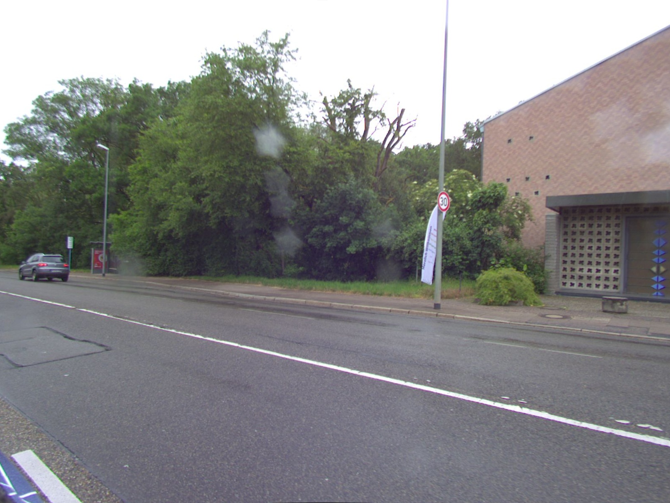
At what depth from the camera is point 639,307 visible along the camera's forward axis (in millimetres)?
14122

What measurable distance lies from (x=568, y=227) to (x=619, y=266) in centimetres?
236

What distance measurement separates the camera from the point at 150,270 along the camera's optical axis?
108ft

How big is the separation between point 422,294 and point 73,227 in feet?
144

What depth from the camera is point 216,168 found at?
64.2ft

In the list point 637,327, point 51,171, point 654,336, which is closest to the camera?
point 654,336

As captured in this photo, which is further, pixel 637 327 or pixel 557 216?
pixel 557 216

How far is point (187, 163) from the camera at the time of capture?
27.4 metres

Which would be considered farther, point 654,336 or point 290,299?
point 290,299

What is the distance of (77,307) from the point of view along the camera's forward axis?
12.3m

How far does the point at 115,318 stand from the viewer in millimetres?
9879

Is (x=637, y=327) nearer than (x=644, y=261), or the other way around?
(x=637, y=327)

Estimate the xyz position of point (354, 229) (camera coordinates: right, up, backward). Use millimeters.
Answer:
(880, 1013, -19699)

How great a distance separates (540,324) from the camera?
1039 cm

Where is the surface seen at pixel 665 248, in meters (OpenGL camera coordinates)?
(12.50, 0.11, -16.14)

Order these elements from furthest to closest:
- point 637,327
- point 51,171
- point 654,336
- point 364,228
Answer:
point 51,171, point 364,228, point 637,327, point 654,336

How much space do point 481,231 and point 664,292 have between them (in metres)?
6.93

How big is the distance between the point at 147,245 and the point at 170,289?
34.3 feet

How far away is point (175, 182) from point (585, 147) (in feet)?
84.2

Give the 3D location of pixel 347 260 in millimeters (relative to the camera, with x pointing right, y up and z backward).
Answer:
(623, -446, -21016)

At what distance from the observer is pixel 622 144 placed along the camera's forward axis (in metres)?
19.9

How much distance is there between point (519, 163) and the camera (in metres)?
22.6

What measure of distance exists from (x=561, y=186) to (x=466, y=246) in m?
7.58
